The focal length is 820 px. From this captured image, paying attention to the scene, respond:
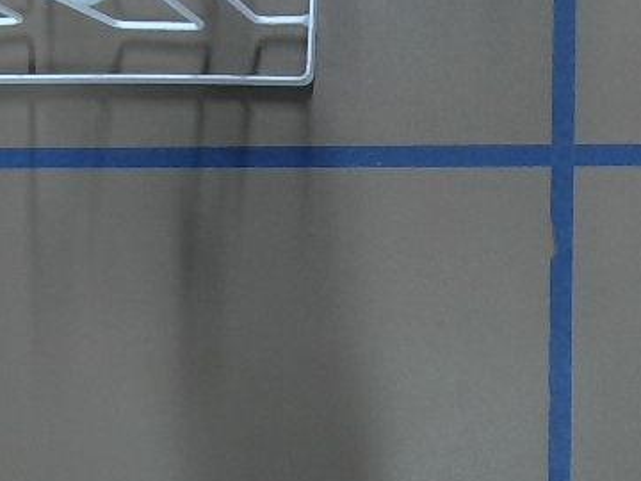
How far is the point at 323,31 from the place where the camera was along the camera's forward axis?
0.376 m

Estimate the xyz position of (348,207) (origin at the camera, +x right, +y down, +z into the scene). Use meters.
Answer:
(0.013, -0.015, 0.378)

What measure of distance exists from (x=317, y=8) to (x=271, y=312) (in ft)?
0.467

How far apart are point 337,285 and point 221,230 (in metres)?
0.060

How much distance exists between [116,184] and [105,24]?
0.076m

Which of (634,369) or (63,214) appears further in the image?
(63,214)

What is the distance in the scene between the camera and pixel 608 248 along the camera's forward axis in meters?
0.366

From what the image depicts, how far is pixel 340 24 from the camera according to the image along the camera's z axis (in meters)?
0.375

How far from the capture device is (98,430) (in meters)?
0.395

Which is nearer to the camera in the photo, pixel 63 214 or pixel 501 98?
pixel 501 98

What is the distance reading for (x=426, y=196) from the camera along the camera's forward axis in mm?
374

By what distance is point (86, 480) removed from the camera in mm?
397

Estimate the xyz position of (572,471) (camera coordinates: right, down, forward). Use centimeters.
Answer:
(11.2, 10.3, 37.1)

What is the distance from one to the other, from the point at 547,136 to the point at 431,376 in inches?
4.73

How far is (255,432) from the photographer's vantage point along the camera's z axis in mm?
387

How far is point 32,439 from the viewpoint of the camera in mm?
399

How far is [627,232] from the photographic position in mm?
365

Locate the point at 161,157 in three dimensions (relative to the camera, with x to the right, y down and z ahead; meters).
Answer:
(-0.075, -0.039, 0.387)

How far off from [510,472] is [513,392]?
0.119 feet

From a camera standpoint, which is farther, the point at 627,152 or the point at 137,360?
the point at 137,360
